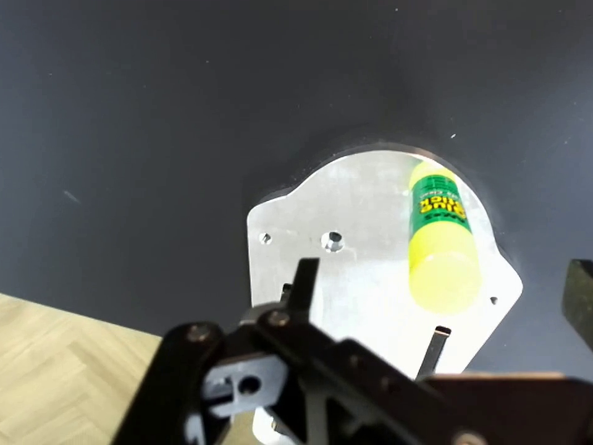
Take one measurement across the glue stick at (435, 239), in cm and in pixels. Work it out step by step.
Physical span ≈ 3.0 cm
Edges: (409, 240), (474, 238)
Apparent span = √((474 - 409)² + (240 - 238)²) = 65 px
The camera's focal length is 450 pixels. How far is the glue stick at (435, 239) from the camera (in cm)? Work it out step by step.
Distance from the camera = focal length · physical span / apparent span = 450 · 3.0 / 65 = 20.8 cm
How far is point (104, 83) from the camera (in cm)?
29.6
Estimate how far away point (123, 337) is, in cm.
140.5
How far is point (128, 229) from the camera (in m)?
0.340
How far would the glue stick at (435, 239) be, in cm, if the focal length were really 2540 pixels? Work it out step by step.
Distance from the camera = focal length · physical span / apparent span = 2540 · 3.0 / 65 = 117.2 cm
